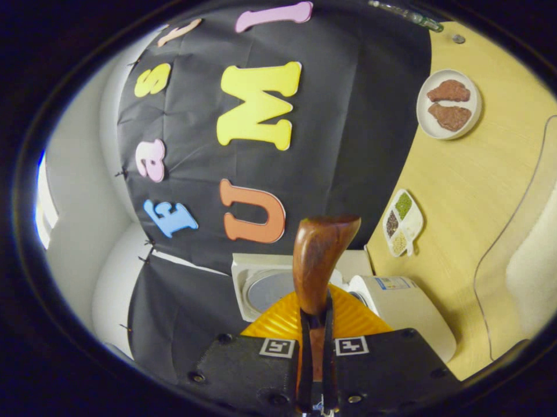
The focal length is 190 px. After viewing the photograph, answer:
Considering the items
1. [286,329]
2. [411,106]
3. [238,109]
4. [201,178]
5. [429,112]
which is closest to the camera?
[286,329]

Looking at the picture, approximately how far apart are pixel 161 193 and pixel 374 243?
3.302ft

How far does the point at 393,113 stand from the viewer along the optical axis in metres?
0.410

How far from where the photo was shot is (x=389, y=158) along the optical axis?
1.630 ft

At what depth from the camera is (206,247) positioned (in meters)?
0.905

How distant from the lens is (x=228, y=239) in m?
0.850

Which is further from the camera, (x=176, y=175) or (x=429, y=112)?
(x=176, y=175)

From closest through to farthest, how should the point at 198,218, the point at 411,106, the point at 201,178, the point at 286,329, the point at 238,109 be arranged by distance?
the point at 286,329
the point at 411,106
the point at 238,109
the point at 201,178
the point at 198,218

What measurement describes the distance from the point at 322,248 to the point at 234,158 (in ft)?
2.132

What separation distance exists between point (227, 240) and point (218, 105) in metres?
0.658

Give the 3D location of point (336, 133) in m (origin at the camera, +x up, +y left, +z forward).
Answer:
(0.266, -0.170, 0.512)

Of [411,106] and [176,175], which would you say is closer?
[411,106]

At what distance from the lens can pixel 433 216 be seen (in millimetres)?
301

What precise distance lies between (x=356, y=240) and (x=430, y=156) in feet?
1.548

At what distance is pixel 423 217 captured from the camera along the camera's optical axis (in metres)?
0.336

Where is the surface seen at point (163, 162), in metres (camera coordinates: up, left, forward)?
(0.241, 0.551, 0.726)

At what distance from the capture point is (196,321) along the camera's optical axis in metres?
0.735

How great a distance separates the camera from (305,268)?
0.271 feet

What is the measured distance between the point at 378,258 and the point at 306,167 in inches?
17.03

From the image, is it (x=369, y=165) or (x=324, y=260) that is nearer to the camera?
(x=324, y=260)

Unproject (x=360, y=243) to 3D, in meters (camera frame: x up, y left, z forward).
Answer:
(-0.163, -0.328, 0.687)

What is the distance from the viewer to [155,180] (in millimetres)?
782

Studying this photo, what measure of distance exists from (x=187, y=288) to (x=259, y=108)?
104.5cm
